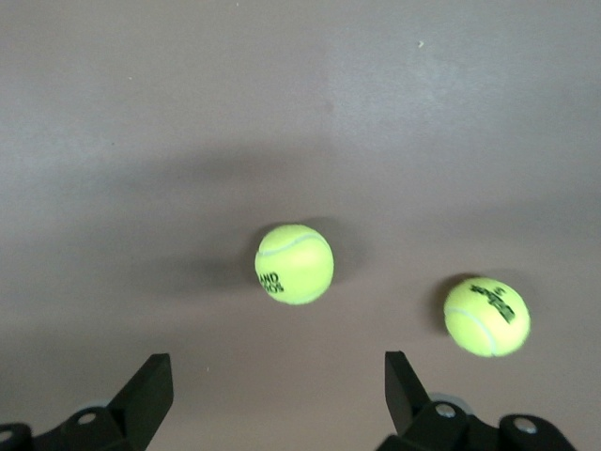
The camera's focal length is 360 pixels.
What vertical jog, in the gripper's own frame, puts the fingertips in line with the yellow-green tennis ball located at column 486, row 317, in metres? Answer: 0.031 metres down
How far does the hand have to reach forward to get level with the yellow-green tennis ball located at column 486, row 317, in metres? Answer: approx. 0.132 metres
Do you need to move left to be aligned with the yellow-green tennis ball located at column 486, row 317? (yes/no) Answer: no
